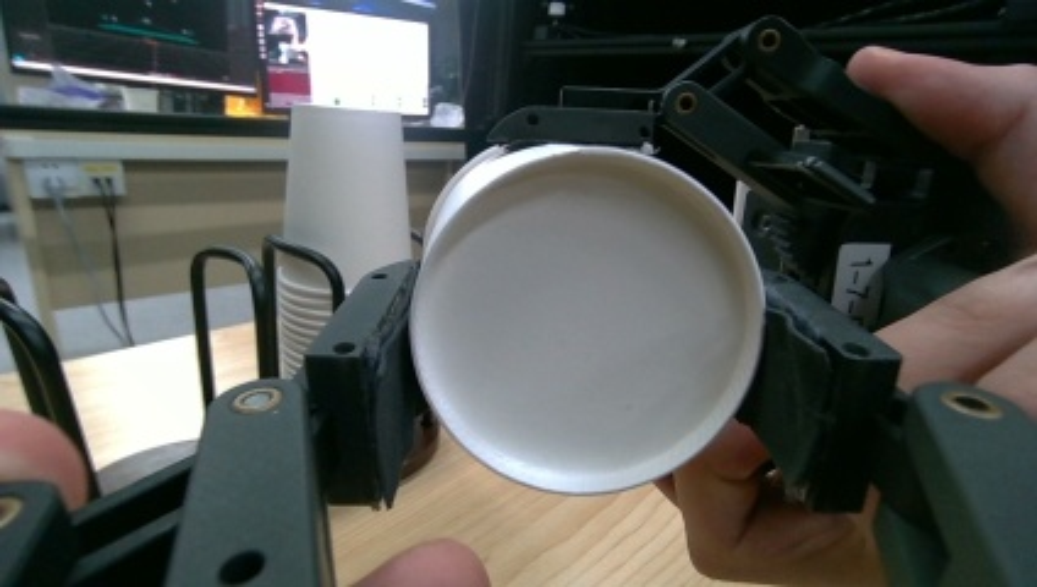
Would you mind estimating how wide the paper cup near (x=588, y=304) is (m)? Leave out the unit. 0.058
Can you tell how far the paper cup near (x=588, y=304) is from the camera (m)? Leave out the unit. 0.090
